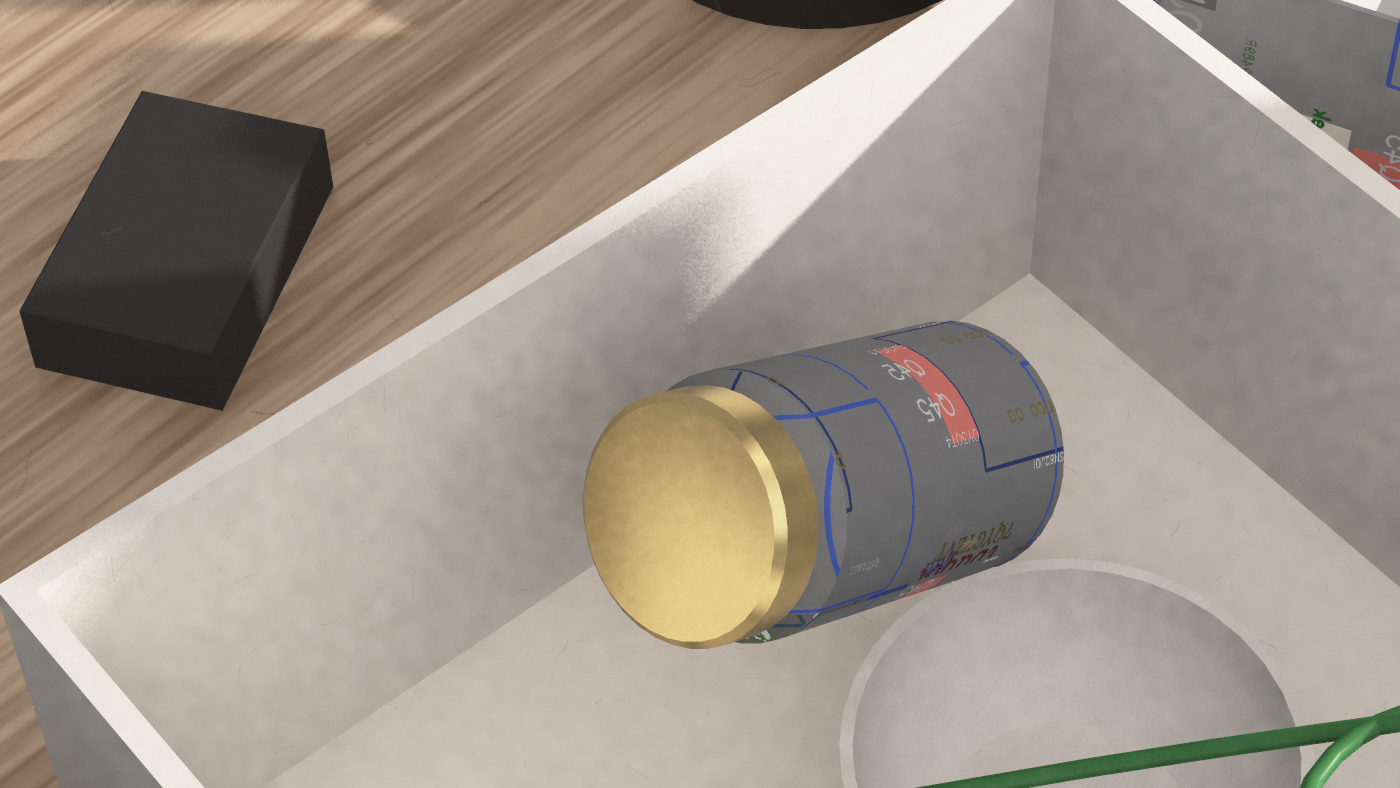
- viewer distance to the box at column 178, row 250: 85.6 cm
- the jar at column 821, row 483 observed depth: 69.6 cm
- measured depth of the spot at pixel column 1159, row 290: 82.6 cm
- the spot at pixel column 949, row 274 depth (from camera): 84.5 cm
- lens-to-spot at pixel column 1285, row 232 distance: 76.7 cm
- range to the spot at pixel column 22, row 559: 82.5 cm
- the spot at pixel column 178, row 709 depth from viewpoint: 73.4 cm
